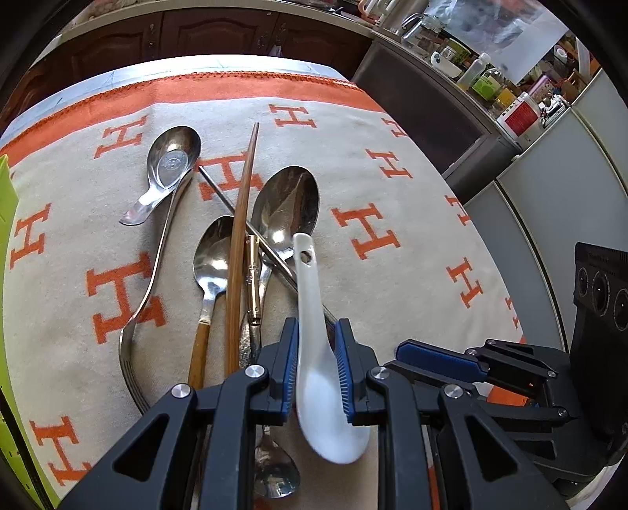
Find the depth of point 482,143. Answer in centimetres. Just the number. 45.0
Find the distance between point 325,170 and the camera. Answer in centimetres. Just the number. 19.7
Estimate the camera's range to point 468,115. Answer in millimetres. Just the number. 448
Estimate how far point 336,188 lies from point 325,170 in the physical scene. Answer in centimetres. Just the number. 2.1
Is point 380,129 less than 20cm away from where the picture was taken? No
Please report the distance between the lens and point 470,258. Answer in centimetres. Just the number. 22.6
